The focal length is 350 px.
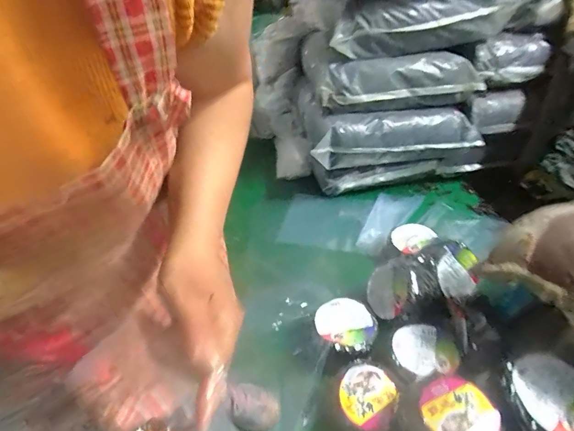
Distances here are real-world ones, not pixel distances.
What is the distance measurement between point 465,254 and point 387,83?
664mm

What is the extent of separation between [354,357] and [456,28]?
3.970 ft

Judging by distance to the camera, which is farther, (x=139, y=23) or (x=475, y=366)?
(x=475, y=366)

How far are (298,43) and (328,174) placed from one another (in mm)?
781

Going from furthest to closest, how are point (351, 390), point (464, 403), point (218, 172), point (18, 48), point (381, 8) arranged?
1. point (381, 8)
2. point (351, 390)
3. point (464, 403)
4. point (218, 172)
5. point (18, 48)

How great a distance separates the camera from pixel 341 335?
910 millimetres

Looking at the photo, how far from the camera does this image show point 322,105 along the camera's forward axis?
1311 millimetres

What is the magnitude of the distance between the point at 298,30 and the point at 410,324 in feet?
5.12

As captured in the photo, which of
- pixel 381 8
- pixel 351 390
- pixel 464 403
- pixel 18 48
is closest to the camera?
pixel 18 48

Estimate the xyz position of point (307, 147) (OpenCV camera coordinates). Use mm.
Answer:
(99, -322, 1667)

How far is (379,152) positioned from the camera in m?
1.31

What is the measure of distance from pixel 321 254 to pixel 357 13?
0.89 m

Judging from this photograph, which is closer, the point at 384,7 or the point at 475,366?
the point at 475,366

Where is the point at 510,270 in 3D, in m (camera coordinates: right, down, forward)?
(0.464, 0.115, 0.729)

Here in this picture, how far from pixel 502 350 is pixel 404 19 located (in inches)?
42.40

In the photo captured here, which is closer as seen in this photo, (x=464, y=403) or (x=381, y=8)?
(x=464, y=403)

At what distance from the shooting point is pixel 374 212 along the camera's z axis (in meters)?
1.40

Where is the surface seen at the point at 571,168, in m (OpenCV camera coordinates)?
(1.072, -0.179, 1.323)

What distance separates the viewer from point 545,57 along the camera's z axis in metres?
1.29

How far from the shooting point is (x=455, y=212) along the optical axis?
55.62 inches

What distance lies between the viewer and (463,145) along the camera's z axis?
4.626ft

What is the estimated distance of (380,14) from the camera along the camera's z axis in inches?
48.05

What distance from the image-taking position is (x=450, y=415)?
673 millimetres
